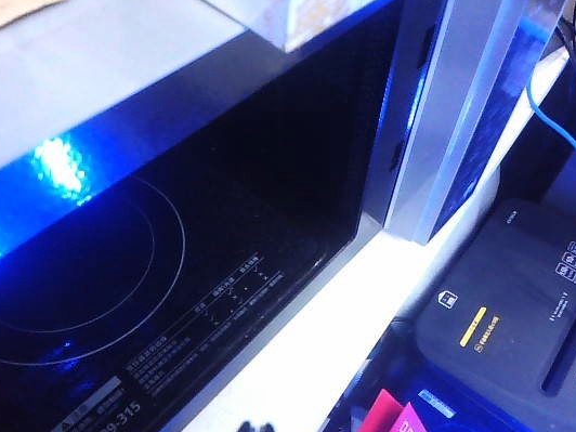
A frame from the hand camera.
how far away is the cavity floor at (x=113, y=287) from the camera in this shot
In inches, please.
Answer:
13.5 inches.
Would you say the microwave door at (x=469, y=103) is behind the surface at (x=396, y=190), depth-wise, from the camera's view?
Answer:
No.
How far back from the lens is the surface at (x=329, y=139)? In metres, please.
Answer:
0.307 metres.
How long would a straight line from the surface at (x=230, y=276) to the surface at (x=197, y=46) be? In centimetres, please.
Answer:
23.2 centimetres.
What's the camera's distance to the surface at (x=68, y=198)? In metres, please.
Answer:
0.132 metres.
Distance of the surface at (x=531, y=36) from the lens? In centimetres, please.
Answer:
27.0 centimetres.
